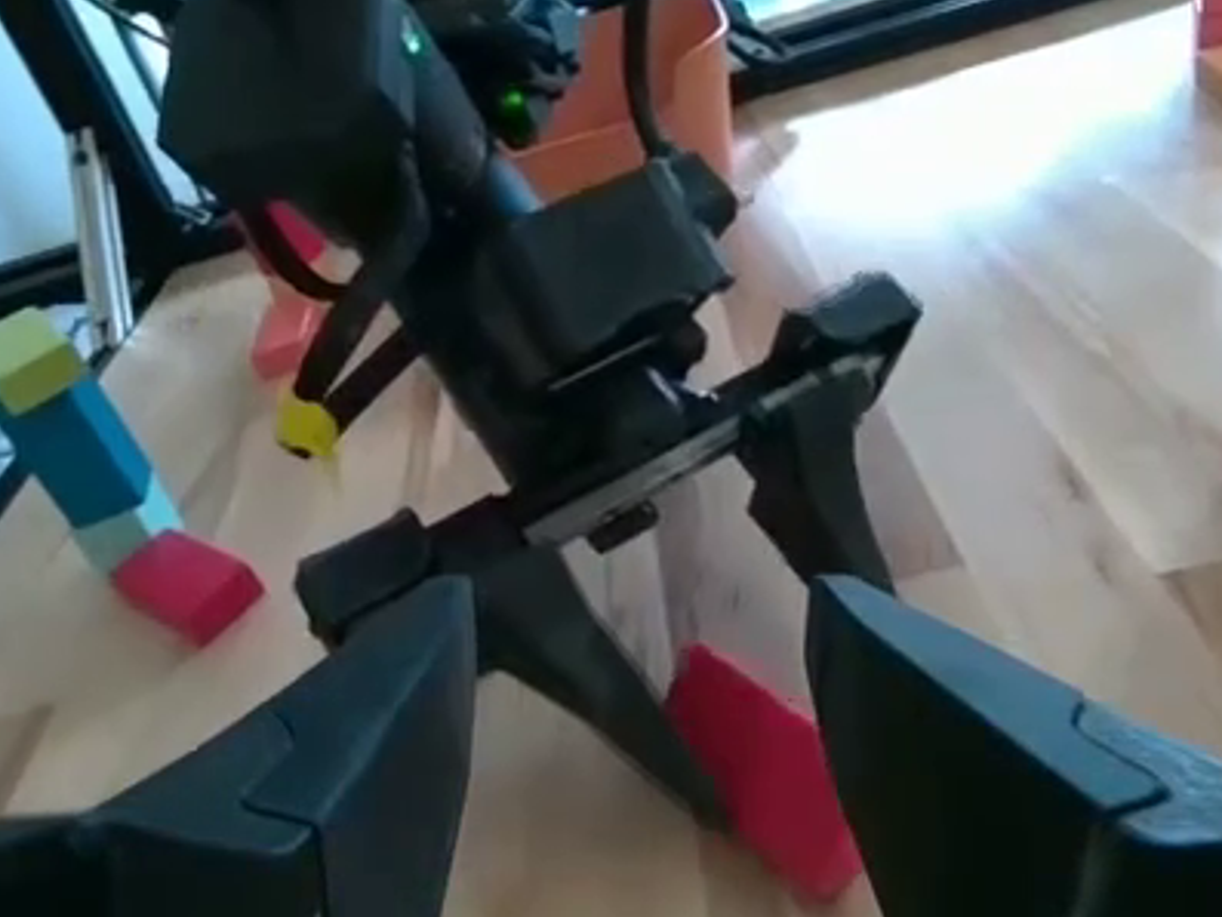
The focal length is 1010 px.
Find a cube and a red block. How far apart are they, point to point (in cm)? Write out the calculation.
Cube: pixel (183, 580), depth ≈ 37.1 cm
Red block: pixel (749, 736), depth ≈ 23.6 cm
Difference in the image plane ≈ 18.6 cm
Depth difference = 37.1 - 23.6 = 13.5 cm
Straight-line distance = √(difference in the image plane² + depth difference²) = √(18.6² + 13.5²) = 23.0 cm
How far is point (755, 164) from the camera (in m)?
0.568
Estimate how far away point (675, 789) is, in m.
0.233
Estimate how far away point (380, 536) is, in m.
0.238
